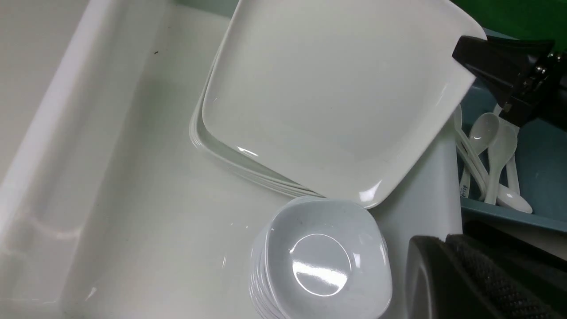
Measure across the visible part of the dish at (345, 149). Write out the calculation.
True size ≈ 25.9 cm
Edge pixels: (226, 32), (444, 122)
Apparent size = √((444 − 226)² + (122 − 32)²) = 236 px
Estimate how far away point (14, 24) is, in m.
0.53
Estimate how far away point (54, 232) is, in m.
0.41
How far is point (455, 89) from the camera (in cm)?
40.9
